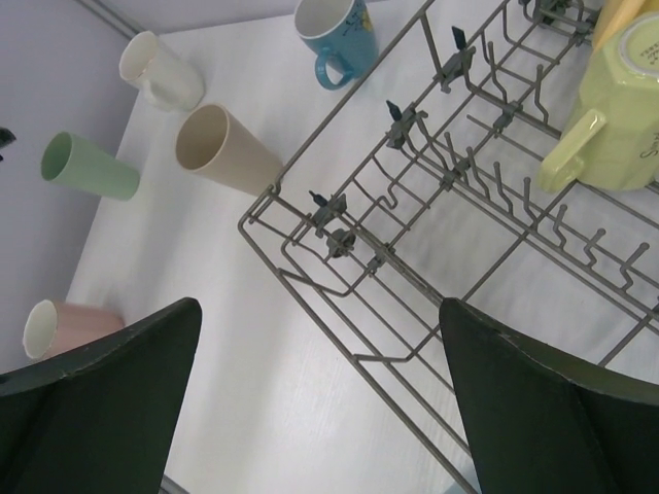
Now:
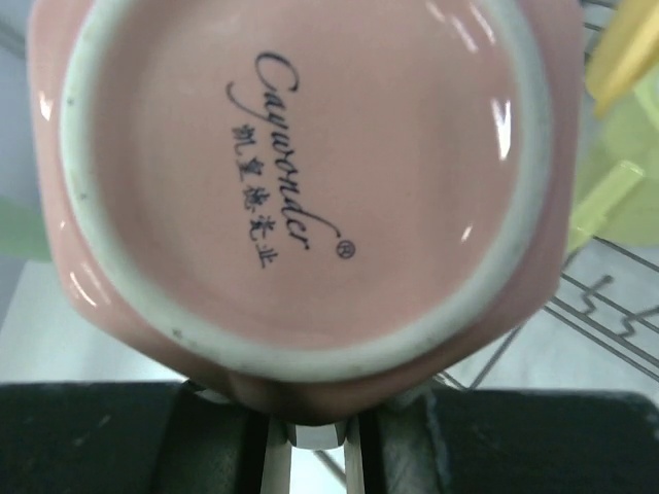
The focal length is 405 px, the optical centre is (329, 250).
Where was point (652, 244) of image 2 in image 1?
[645, 196]
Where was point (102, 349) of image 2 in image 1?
[168, 267]
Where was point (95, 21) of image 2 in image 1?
out of view
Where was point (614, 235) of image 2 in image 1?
[604, 183]
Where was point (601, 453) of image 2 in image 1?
on the gripper
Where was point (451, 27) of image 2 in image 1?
out of view
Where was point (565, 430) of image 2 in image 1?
on the gripper
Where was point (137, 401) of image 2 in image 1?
on the gripper
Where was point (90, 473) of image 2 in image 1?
on the gripper
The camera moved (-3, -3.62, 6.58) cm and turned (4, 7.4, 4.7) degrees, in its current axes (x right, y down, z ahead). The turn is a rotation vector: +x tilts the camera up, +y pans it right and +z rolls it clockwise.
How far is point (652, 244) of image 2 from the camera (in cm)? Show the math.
In image 1: (645, 196)
Lens distortion: small
Corrected for the turn = (645, 196) rotated by (-4, -7.4, -4.7) degrees = (562, 207)
Shift in x = 562 − 652 = -90 px
Pixels from centre = 562 − 329 = 233 px
Depth = (focal length × move right − pixels from centre × move ahead) ÷ shift = (405 × (-3) − 233 × 6.58) ÷ (-90) = (-1215 − 1533.14) ÷ (-90) = -2748.14 ÷ (-90) = 30.5 cm
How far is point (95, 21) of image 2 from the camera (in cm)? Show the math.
In image 1: out of view, so can't triangulate
Estimated depth ≈ 5.4 cm
